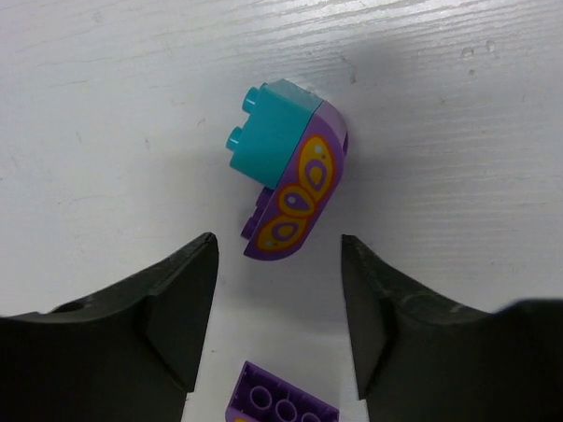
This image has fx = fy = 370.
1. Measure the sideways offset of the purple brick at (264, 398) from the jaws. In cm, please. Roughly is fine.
1 cm to the left
